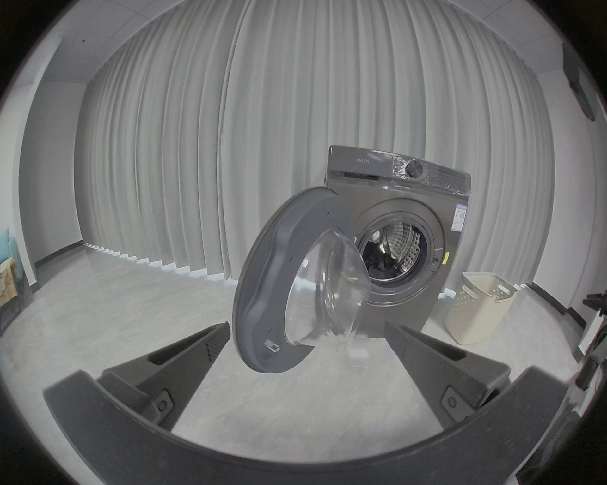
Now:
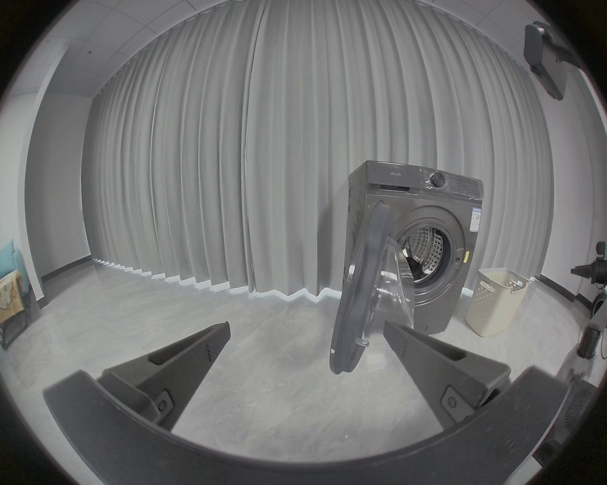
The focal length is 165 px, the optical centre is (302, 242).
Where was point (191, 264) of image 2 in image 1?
[172, 250]
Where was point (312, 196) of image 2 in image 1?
[286, 184]
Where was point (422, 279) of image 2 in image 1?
[393, 279]
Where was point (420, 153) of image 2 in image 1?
[407, 144]
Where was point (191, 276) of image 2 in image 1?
[172, 262]
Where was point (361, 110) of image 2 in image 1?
[345, 95]
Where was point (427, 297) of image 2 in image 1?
[396, 299]
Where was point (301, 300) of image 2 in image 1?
hidden
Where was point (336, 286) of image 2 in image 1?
[311, 277]
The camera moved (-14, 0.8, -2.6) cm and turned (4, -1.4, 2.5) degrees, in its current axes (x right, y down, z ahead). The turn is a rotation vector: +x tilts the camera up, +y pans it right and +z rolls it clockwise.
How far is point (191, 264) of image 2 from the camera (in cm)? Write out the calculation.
Match in image 1: (172, 250)
Lens distortion: too large to triangulate
Estimated depth: about 119.8 cm
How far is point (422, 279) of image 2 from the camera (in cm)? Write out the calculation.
Match in image 1: (393, 279)
Lens distortion: too large to triangulate
Estimated depth: about 68.9 cm
